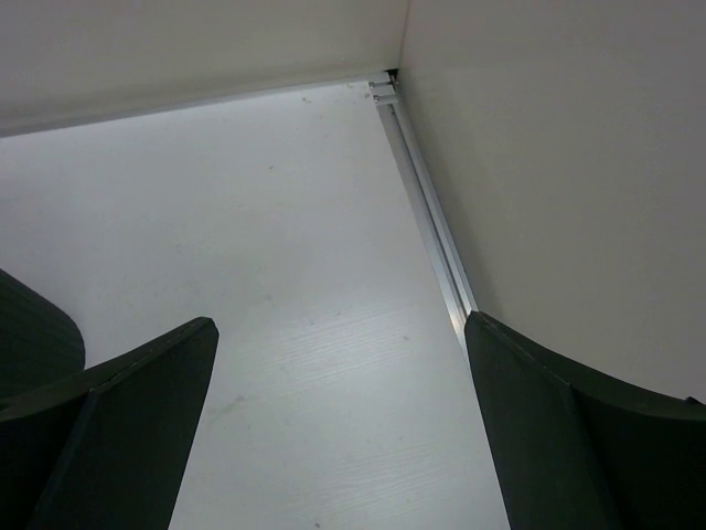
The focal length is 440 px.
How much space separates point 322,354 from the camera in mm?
544

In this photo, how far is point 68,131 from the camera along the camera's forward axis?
0.653 m

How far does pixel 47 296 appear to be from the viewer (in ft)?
1.818

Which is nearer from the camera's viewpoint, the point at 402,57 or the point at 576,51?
the point at 576,51

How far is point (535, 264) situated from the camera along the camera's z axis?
47.1 cm

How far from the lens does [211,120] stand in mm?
672

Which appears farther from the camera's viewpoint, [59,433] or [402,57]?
[402,57]

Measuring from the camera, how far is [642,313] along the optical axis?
343 mm

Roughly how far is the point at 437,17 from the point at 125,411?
1.999 ft

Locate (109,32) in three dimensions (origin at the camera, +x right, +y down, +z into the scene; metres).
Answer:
(-0.322, -0.309, 0.565)

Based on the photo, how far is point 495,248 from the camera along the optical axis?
549 millimetres

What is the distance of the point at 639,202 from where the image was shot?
0.322 m

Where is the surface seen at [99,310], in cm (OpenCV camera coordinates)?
(-32.5, 5.4, 55.1)

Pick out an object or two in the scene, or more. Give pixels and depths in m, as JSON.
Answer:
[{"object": "metal rail", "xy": [425, 220], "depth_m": 0.631}]

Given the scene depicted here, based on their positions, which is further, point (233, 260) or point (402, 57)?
point (402, 57)

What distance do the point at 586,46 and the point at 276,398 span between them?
1.527ft

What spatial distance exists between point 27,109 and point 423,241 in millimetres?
615

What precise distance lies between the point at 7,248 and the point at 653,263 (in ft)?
2.410
